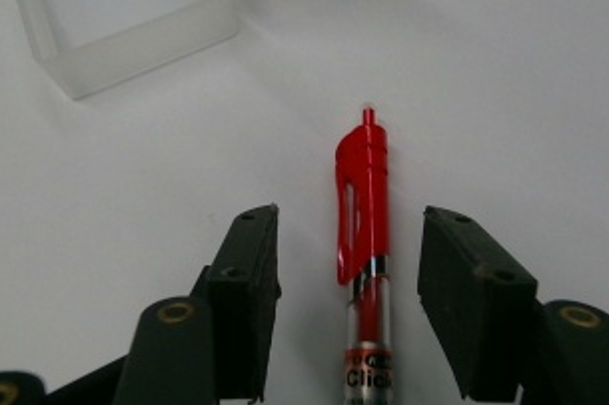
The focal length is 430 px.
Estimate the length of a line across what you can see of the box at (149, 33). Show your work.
Physical size ~ 8.8 cm
Edge pixels: (26, 33), (234, 33)
Size in the image = 234 - 26 = 208 px
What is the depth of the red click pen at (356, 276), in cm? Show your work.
Physical size ~ 1.4 cm
Edge pixels: (338, 277), (388, 276)
Size in the image = sqrt((388 - 338)**2 + (277 - 276)**2) = 50 px
Distance from the camera = focal length * physical size / size in the image = 430 * 1.4 / 50 = 12.0 cm
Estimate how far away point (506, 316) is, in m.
0.069
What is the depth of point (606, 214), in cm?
12.8
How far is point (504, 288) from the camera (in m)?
0.068
